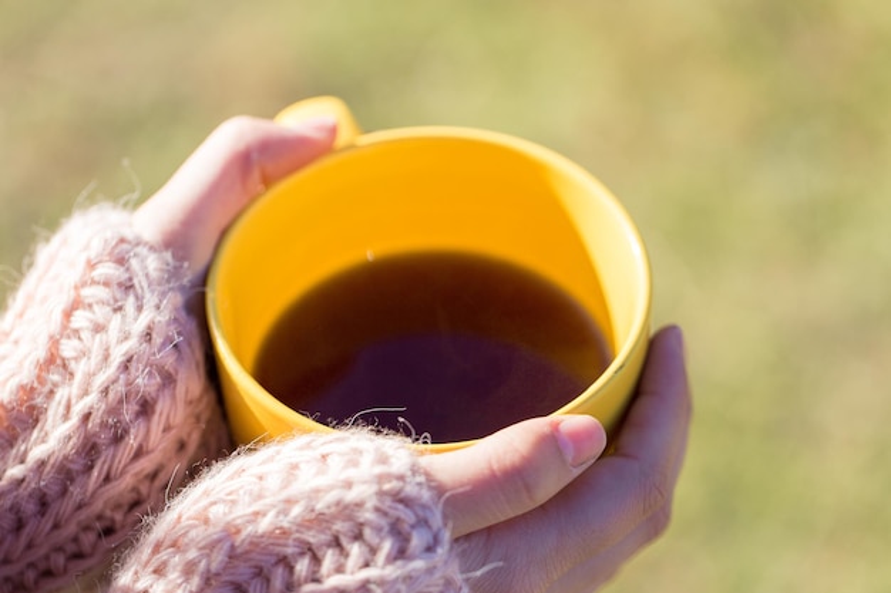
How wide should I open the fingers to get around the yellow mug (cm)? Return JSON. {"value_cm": 10.6}
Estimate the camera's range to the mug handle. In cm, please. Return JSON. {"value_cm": 43.5}
